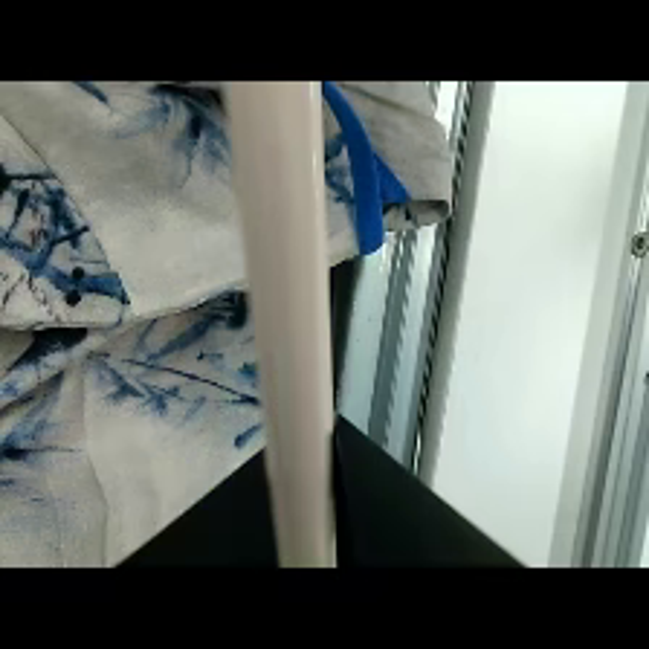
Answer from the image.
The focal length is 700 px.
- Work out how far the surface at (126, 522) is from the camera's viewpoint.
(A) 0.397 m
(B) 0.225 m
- (B)
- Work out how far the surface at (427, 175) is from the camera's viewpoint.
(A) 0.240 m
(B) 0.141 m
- (A)
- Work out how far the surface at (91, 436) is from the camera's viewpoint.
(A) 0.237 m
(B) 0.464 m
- (A)
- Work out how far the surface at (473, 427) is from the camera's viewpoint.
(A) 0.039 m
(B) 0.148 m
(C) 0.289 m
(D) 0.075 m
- (C)
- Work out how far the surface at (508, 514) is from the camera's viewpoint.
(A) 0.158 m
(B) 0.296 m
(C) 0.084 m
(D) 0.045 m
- (B)
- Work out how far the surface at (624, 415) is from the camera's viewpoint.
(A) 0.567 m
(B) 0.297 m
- (B)
